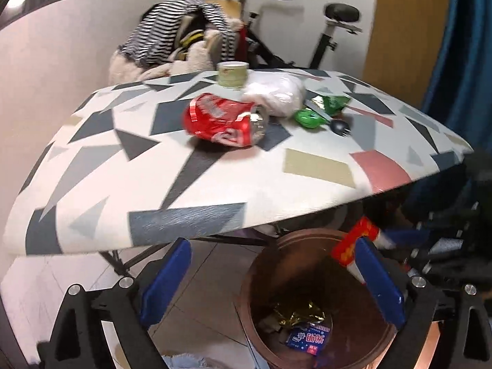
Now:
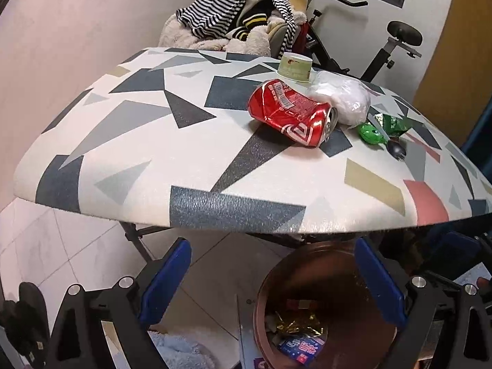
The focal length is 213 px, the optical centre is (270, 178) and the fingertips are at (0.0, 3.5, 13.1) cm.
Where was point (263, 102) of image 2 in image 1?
[192, 118]
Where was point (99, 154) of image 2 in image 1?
[67, 200]
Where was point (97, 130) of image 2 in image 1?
[63, 179]
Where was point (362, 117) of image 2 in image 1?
[297, 105]
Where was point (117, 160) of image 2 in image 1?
[82, 202]
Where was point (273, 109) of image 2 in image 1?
[204, 122]
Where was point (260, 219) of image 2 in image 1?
[206, 223]
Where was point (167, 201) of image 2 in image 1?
[126, 226]
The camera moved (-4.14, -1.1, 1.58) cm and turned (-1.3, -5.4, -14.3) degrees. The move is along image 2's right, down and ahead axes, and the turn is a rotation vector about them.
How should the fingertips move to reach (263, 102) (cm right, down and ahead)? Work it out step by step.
Same point in image 1: (192, 118)
Lens distortion: too large to triangulate
Depth ~ 23.5 cm
Right of the camera ~ -0.9 cm
Down from the camera ~ -8.8 cm
Offset = (right, down, depth) - fingertips = (-0.9, -8.8, 23.5) - (0.0, 3.5, 13.1) = (-0.9, -12.3, 10.4) cm
Would closing now pinch that exact spot? no
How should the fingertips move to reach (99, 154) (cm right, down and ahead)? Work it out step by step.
Same point in image 1: (67, 200)
Lens distortion: too large to triangulate
Depth ~ 17.8 cm
Right of the camera ~ -19.1 cm
Down from the camera ~ -2.7 cm
Offset = (right, down, depth) - fingertips = (-19.1, -2.7, 17.8) - (0.0, 3.5, 13.1) = (-19.1, -6.2, 4.7) cm
Would closing now pinch that exact spot? no
